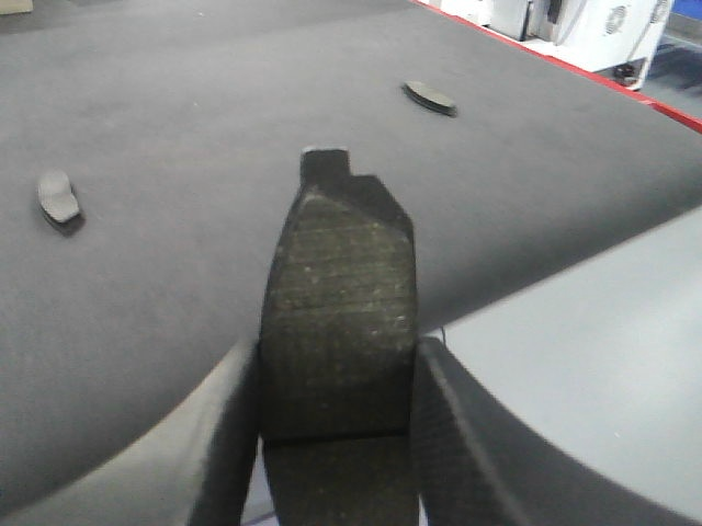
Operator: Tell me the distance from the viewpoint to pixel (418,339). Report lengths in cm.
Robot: 12.1cm
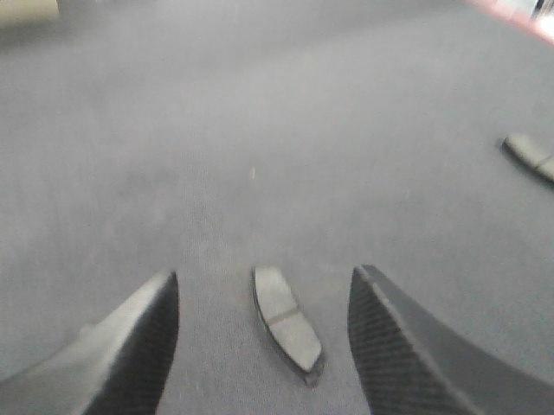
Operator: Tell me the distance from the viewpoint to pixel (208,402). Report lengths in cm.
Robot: 33.1cm
